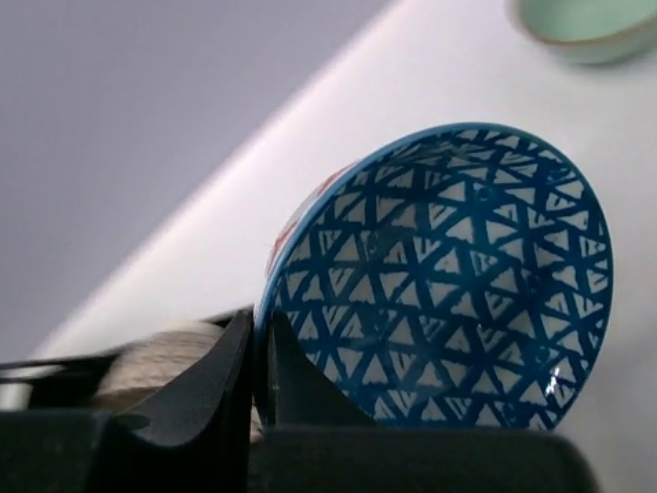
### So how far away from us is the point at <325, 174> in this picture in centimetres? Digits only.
54.6

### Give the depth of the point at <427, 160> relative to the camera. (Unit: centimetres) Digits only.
16.6

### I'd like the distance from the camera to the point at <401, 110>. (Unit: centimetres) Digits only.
53.3

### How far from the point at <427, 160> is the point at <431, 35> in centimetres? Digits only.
44.4

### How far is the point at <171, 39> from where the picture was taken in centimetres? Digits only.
49.8

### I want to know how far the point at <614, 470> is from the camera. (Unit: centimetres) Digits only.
31.7

